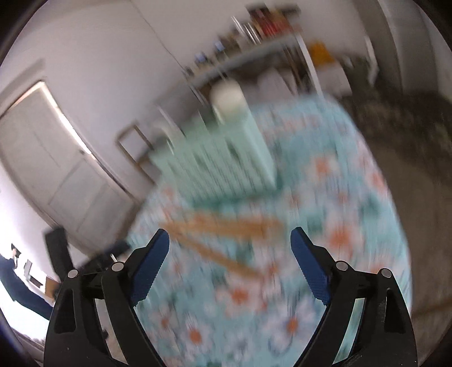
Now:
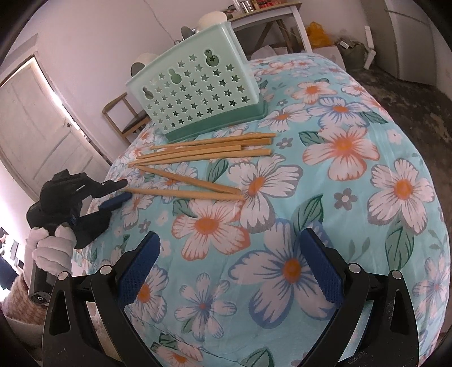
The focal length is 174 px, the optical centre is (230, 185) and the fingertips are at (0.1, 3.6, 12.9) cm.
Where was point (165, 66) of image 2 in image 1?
[190, 151]
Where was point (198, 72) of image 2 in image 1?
[221, 159]
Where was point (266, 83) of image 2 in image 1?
[280, 149]
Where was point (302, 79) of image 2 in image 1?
[313, 149]
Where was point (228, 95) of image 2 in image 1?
[248, 178]
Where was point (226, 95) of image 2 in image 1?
[246, 178]
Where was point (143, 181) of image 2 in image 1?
[179, 249]
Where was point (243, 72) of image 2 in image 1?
[261, 160]
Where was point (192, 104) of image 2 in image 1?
[216, 181]
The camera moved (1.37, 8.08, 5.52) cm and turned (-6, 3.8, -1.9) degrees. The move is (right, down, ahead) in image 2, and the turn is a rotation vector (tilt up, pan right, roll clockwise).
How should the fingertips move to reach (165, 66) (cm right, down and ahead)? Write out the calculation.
Match in image 1: (190, 151)
Lens distortion: too large to triangulate
Estimated depth ≈ 18.0 cm
Right of the camera ≈ -8.7 cm
Down from the camera ≈ -15.9 cm
From the fingertips = (right, down, depth) - fingertips = (-8.7, -15.9, 18.0) - (0.1, 3.6, 12.9) = (-8.8, -19.5, 5.1) cm
Between the fingers? no
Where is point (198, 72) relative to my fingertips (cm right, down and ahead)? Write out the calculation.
Match in image 1: (221, 159)
Lens distortion: too large to triangulate
Estimated depth ≈ 18.6 cm
Right of the camera ≈ -4.2 cm
Down from the camera ≈ -14.4 cm
From the fingertips = (right, down, depth) - fingertips = (-4.2, -14.4, 18.6) - (0.1, 3.6, 12.9) = (-4.3, -18.0, 5.7) cm
Between the fingers? no
